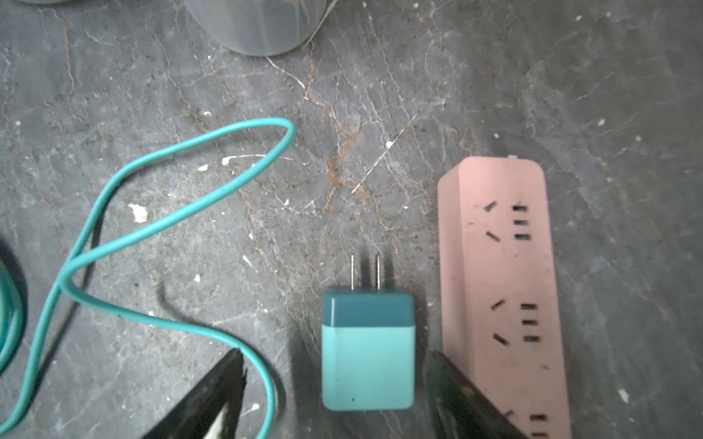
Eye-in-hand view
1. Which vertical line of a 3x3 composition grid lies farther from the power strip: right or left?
Left
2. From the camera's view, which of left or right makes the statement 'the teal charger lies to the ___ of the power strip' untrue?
Right
